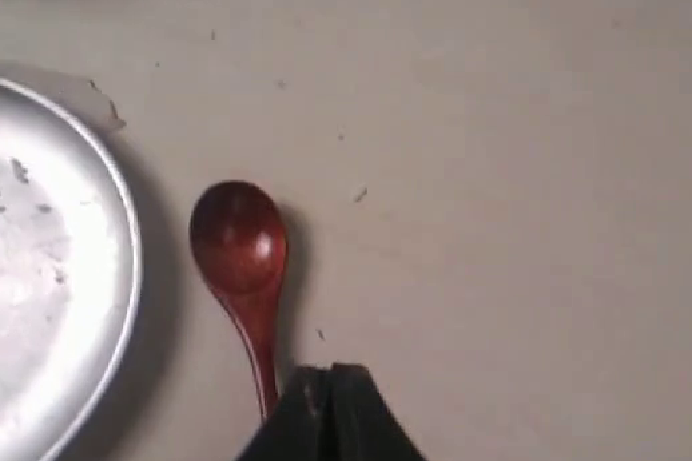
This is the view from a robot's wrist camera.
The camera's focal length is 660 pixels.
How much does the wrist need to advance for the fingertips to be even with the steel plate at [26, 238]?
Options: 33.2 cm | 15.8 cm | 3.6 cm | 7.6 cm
15.8 cm
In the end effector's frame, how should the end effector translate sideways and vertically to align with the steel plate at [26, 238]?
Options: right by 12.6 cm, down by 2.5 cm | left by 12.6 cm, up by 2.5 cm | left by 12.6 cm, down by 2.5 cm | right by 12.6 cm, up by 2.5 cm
left by 12.6 cm, down by 2.5 cm
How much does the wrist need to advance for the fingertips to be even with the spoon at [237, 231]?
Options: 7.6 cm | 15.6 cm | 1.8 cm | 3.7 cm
15.6 cm
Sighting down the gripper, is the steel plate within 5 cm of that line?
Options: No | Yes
No
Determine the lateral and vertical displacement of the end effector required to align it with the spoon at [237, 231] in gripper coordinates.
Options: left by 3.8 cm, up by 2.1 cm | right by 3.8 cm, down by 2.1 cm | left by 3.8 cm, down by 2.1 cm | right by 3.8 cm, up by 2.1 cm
left by 3.8 cm, down by 2.1 cm
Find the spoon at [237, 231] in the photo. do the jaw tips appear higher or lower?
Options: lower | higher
lower
